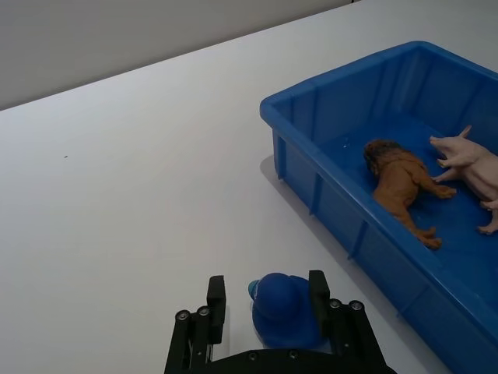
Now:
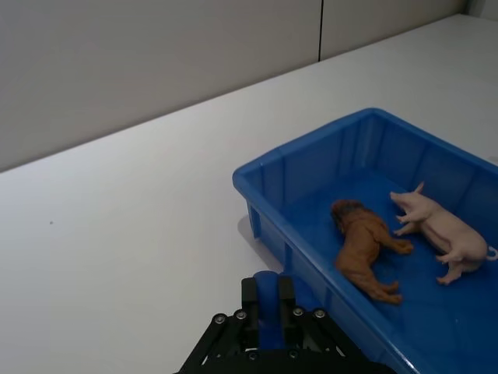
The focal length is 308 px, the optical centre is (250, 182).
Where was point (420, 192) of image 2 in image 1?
[465, 136]
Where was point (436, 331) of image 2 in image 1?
[474, 280]
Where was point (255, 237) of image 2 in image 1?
[279, 177]
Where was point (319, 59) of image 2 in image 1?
[352, 1]
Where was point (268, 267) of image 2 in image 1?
[293, 210]
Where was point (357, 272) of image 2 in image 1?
[393, 213]
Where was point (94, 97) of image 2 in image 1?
[109, 27]
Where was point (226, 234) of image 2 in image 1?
[249, 174]
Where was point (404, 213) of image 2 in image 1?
[445, 158]
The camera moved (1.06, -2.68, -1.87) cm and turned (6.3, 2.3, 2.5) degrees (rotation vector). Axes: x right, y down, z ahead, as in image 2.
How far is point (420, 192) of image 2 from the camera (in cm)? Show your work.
Match in image 1: (465, 136)
Lens distortion: small
Without the rotation = (465, 136) rotated by (-6.3, -2.3, -2.5) degrees = (443, 162)
Disparity in y = 162 - 192 = -30 px
Pixels from centre = 162 - 182 = -20 px
Depth = (focal length × move down - pixels from centre × move ahead) / disparity = (308 × (-2.68) - (-20) × (-1.87)) / (-30) = (-825.44 - 37.4) / (-30) = -862.84 / (-30) = 28.8 cm
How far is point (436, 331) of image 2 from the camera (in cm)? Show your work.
Match in image 1: (474, 280)
Lens distortion: small
Without the rotation = (474, 280) rotated by (-6.3, -2.3, -2.5) degrees = (469, 305)
Disparity in x = 469 - 436 = 33 px
Pixels from centre = 469 - 250 = 219 px
Depth = (focal length × move right - pixels from centre × move ahead) / disparity = (308 × 1.06 - 219 × (-1.87)) / 33 = (326.48 - (-409.53)) / 33 = 736.01 / 33 = 22.3 cm
